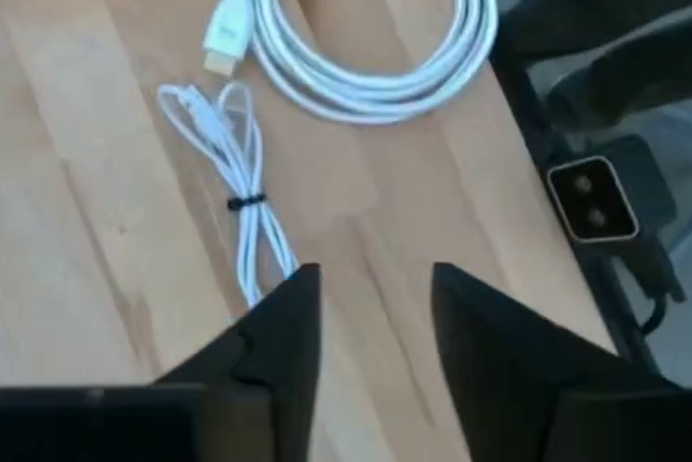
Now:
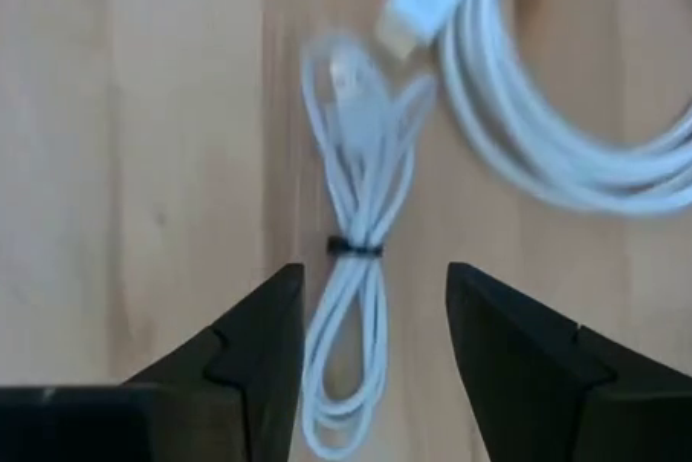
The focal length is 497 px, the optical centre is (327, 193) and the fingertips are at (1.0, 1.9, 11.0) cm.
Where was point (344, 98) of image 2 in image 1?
[195, 114]
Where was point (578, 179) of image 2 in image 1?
[385, 101]
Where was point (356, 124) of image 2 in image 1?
[209, 127]
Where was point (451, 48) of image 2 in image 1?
[263, 54]
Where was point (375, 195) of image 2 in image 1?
[240, 164]
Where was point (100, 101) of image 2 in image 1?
[56, 173]
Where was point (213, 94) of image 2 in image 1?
[123, 141]
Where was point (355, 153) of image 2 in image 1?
[219, 144]
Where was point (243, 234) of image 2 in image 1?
[178, 221]
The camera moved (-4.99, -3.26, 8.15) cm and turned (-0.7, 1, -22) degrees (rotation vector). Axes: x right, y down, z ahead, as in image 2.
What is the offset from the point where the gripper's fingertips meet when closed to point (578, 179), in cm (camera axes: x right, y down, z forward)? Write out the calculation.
In image 1: (385, 101)
Lens distortion: small
With the camera's turn undone = (385, 101) rotated by (0.7, -1, 22) degrees = (408, 122)
Disparity in x = 408 - 578 = -170 px
Pixels from centre = 408 - 327 = 81 px
Depth = (focal length * move right - pixels from centre * move ahead) / disparity = (497 * (-4.99) - 81 * 8.15) / (-170) = (-2480.03 - 660.15) / (-170) = -3140.18 / (-170) = 18.5 cm
Right of the camera = (x - centre x) * depth / focal length = (578 - 327) * 18.5 / 497 = 9.3 cm
Down from the camera = (y - centre y) * depth / focal length = (179 - 193) * 18.5 / 497 = -0.5 cm
Offset = (right, down, depth) - fingertips = (9.3, -0.5, 18.5) - (1.0, 1.9, 11.0) = (8.3, -2.4, 7.5) cm
Is that point where the fingertips would close? no
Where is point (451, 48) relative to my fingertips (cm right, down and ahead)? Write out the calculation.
In image 1: (263, 54)
Lens distortion: small
With the camera's turn undone = (263, 54) rotated by (0.7, -1, 22) degrees = (312, 32)
Disparity in x = 312 - 451 = -139 px
Pixels from centre = 312 - 327 = -15 px
Depth = (focal length * move right - pixels from centre * move ahead) / disparity = (497 * (-4.99) - (-15) * 8.15) / (-139) = (-2480.03 - (-122.25)) / (-139) = -2357.78 / (-139) = 17.0 cm
Right of the camera = (x - centre x) * depth / focal length = (451 - 327) * 17.0 / 497 = 4.2 cm
Down from the camera = (y - centre y) * depth / focal length = (48 - 193) * 17.0 / 497 = -5.0 cm
Offset = (right, down, depth) - fingertips = (4.2, -5.0, 17.0) - (1.0, 1.9, 11.0) = (3.2, -6.9, 6.0) cm
Is that point where the fingertips would close? no
